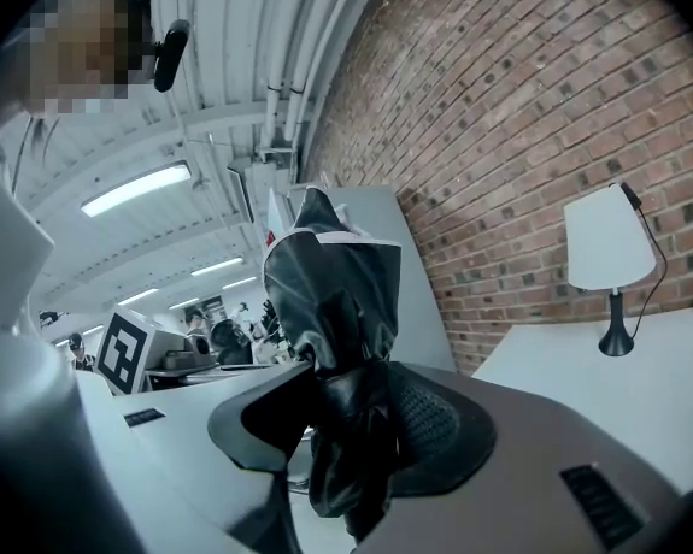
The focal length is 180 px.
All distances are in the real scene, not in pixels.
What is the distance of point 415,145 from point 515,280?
0.683 meters

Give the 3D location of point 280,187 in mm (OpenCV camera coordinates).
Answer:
(-833, -1111, 2059)

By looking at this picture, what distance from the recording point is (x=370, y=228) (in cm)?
71.5

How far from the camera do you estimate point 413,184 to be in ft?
2.474

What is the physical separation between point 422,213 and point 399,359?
0.643 metres

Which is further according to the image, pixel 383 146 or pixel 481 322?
pixel 383 146

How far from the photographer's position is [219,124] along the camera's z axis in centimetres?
105.9

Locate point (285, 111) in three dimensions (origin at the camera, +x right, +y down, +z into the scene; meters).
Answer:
(-0.541, -1.406, 1.181)

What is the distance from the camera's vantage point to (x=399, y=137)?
2.339 feet

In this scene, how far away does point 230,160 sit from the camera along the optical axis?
167.3cm

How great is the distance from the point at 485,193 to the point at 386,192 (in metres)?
0.426

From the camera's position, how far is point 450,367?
0.754 metres

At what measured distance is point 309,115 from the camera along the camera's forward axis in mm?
1298

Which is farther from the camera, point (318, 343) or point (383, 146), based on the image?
point (383, 146)

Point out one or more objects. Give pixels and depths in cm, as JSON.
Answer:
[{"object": "umbrella", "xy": [336, 313], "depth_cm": 8.6}]

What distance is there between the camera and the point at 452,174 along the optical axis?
22.68 inches

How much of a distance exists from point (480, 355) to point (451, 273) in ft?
1.381
